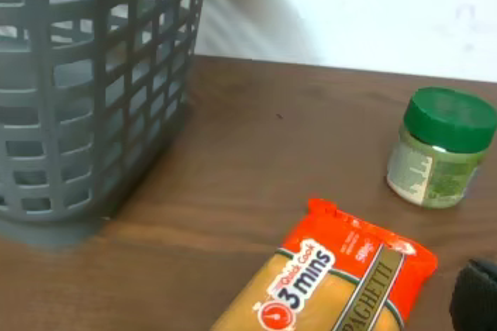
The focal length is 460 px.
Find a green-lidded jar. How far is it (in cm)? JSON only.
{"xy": [449, 127], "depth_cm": 34.0}
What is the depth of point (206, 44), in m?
0.62
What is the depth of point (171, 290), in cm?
29.7
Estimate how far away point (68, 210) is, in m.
0.31
